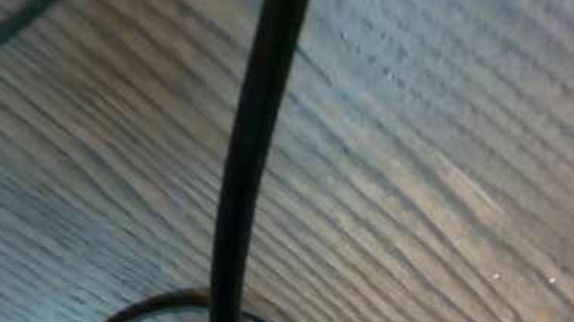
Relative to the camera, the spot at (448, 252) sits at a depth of 14.6 cm.
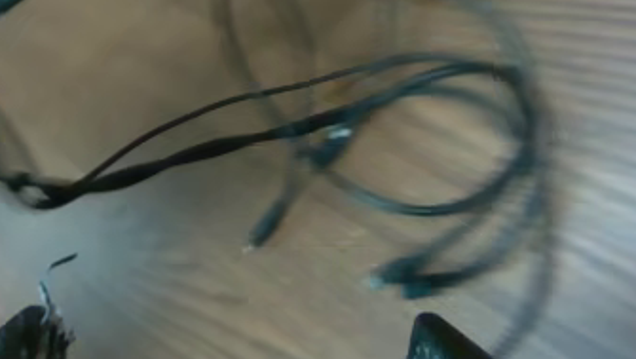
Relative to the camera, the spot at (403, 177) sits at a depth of 35.0 cm.
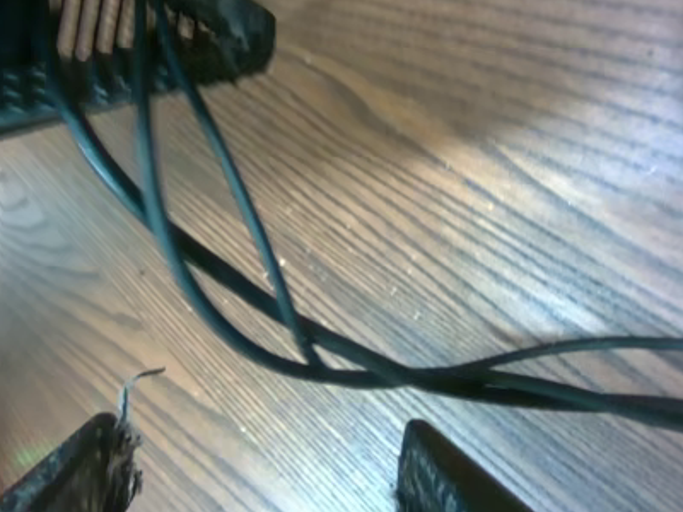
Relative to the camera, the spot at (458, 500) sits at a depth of 7.0 cm.
